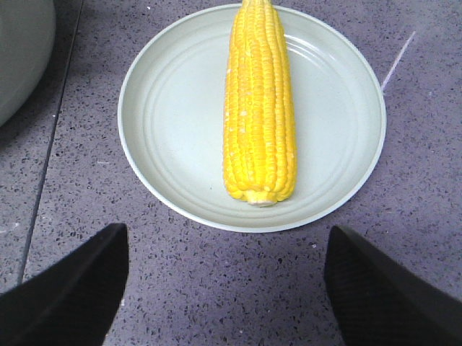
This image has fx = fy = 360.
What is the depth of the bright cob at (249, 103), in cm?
24.7
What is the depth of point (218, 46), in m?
0.306
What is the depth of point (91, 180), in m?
0.266
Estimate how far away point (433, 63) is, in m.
0.313
